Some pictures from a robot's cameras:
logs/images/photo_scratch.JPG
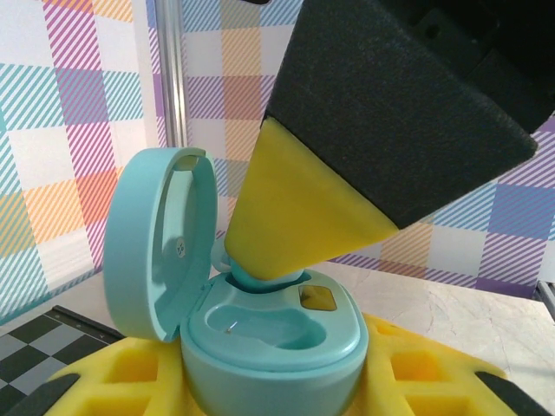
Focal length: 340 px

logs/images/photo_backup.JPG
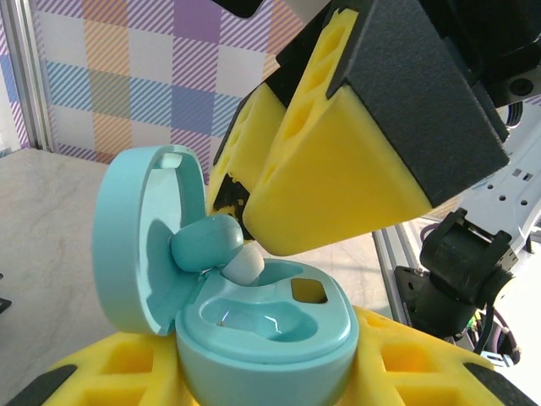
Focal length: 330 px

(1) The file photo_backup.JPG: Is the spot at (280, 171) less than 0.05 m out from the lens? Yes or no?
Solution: no
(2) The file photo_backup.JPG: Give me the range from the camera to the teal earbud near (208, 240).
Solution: 0.080 m
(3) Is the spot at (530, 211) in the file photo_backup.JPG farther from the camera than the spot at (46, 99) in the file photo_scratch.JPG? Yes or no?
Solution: no
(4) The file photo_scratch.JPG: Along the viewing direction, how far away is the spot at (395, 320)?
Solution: 0.479 m
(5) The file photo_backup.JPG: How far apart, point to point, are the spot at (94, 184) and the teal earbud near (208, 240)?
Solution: 0.591 m
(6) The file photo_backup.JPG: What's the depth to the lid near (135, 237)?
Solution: 0.052 m
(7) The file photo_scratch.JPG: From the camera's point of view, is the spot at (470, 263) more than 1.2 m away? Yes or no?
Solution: no
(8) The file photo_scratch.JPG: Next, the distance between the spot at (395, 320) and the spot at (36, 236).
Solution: 0.558 m
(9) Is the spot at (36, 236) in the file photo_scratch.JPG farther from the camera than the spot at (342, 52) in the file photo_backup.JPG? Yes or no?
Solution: yes
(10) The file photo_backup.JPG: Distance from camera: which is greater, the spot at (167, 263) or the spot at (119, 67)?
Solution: the spot at (119, 67)
